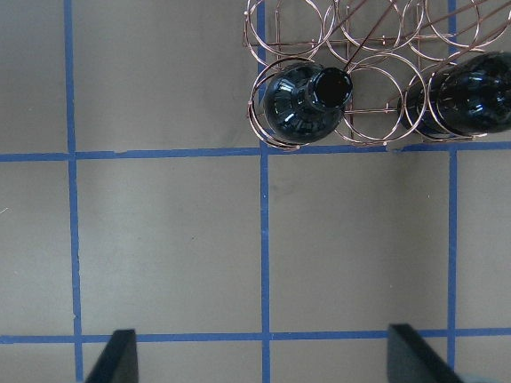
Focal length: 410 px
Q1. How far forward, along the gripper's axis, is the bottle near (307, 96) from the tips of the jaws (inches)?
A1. I'd say 5 in.

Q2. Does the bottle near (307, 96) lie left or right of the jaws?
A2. From what I can see, right.

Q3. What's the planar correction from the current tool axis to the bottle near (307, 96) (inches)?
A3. Move 2 in right and 4 in up.

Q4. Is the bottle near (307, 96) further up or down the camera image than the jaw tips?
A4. In the camera image, the bottle near (307, 96) appears further up.

